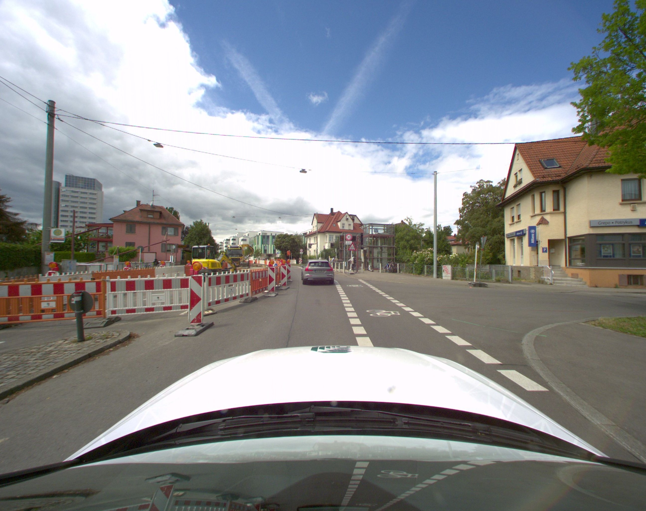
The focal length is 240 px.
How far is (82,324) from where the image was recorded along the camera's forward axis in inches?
167

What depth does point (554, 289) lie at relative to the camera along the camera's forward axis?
1362 centimetres

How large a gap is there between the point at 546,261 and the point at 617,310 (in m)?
12.6

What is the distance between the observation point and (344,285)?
524 inches

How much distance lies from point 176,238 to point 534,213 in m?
48.2

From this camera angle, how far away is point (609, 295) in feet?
38.4

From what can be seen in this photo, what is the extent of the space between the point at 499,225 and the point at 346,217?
29885 millimetres

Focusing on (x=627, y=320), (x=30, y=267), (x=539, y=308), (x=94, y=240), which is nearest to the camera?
(x=627, y=320)

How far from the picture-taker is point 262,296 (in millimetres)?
9658

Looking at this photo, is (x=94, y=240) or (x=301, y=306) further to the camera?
(x=94, y=240)

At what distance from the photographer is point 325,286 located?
13340 mm

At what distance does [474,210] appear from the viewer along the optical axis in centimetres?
4487

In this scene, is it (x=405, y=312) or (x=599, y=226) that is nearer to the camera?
(x=405, y=312)

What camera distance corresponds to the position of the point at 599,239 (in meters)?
15.8

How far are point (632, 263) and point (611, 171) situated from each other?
11.1 m

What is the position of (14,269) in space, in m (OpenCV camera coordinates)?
(-18.55, 0.93, 14.31)

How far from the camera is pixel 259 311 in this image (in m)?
6.88

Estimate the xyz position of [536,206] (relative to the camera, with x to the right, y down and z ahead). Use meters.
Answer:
(16.34, -3.66, 18.85)

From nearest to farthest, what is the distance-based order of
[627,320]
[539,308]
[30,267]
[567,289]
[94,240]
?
[627,320], [539,308], [567,289], [30,267], [94,240]

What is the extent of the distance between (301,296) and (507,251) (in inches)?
955

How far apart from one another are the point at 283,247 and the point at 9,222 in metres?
41.1

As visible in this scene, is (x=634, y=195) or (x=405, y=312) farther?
(x=634, y=195)

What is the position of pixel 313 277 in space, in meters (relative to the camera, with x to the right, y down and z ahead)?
(-0.78, 1.24, 13.20)
